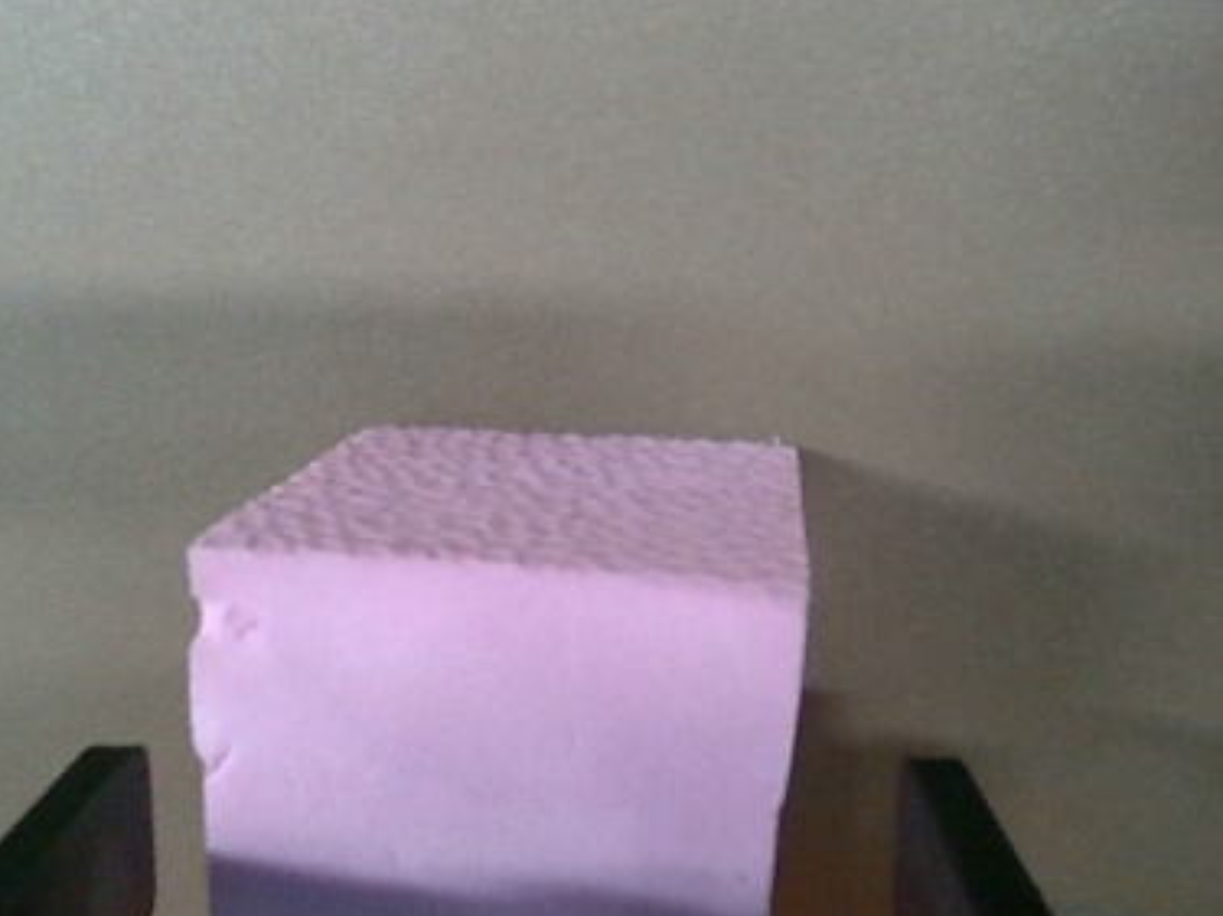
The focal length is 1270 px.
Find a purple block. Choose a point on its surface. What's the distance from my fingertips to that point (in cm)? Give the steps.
Where the fingertips would meet: pixel (527, 822), depth: about 16.4 cm
Purple block: pixel (500, 656), depth: about 11.8 cm
Ahead = object depth - fingertip depth = 11.8 - 16.4 = -4.6 cm
Right of the fingertips: about 0.0 cm
Down from the fingertips: about -3.3 cm
Total distance = sqrt(ahead^2 + right^2 + down^2) = sqrt((-4.6)^2 + 0.0^2 + (-3.3)^2) = 5.7 cm
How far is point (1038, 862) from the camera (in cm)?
17.4
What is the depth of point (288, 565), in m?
0.120
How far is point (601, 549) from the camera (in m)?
0.124
